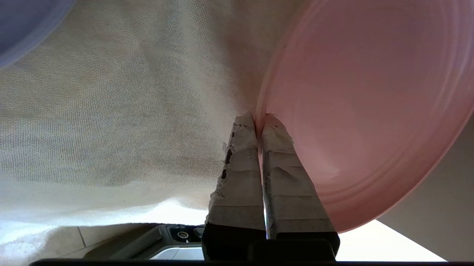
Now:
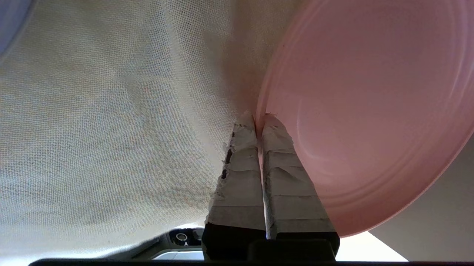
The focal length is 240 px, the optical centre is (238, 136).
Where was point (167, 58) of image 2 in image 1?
[180, 35]
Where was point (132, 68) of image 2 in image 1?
[151, 42]
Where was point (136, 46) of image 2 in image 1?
[155, 23]
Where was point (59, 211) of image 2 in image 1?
[84, 170]
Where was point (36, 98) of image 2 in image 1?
[74, 63]
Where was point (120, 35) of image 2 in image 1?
[142, 14]
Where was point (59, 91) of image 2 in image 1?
[92, 58]
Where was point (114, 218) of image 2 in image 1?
[130, 182]
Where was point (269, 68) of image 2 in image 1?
[265, 44]
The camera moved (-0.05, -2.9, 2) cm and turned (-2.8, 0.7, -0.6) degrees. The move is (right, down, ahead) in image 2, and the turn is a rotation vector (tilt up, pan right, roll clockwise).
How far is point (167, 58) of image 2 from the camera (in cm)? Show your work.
Same point in image 1: (180, 35)
Lens distortion: small
With the camera's turn undone = (180, 35) rotated by (2.8, -0.7, 0.6) degrees = (177, 20)
Shift in y = 20 − 58 = -38 px
Pixels from centre = 20 − 136 = -116 px
Depth = (focal length × move down − pixels from centre × move ahead) ÷ shift = (240 × (-2.9) − (-116) × 2) ÷ (-38) = (-696 − (-232)) ÷ (-38) = -464 ÷ (-38) = 12.2 cm
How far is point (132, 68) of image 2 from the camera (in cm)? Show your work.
Same point in image 1: (151, 42)
Lens distortion: small
With the camera's turn undone = (151, 42) rotated by (2.8, -0.7, 0.6) degrees = (147, 27)
Shift in y = 27 − 68 = -41 px
Pixels from centre = 27 − 136 = -109 px
Depth = (focal length × move down − pixels from centre × move ahead) ÷ shift = (240 × (-2.9) − (-109) × 2) ÷ (-41) = (-696 − (-218)) ÷ (-41) = -478 ÷ (-41) = 11.7 cm
